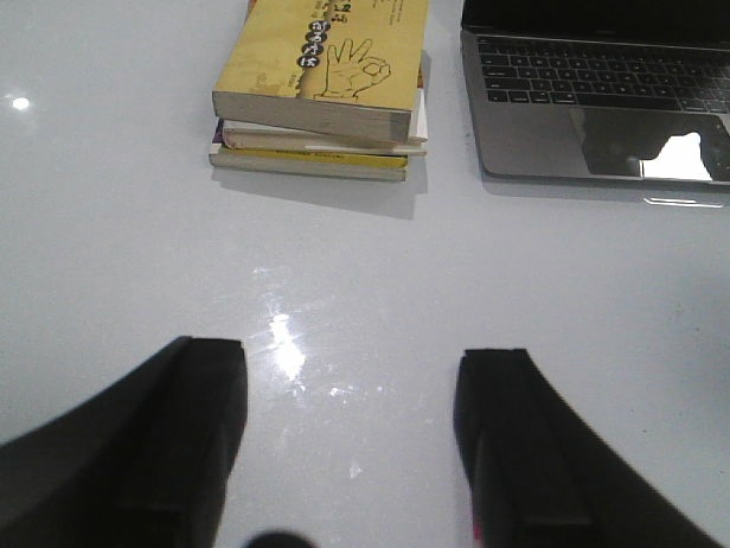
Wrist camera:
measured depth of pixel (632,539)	0.069 m.
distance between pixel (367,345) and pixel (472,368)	0.262 m.
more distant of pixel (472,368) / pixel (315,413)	Pixel (315,413).
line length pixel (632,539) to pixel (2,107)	0.553 m.
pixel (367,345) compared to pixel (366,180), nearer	Pixel (367,345).
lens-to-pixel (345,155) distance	0.447 m.
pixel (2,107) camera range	0.478 m.
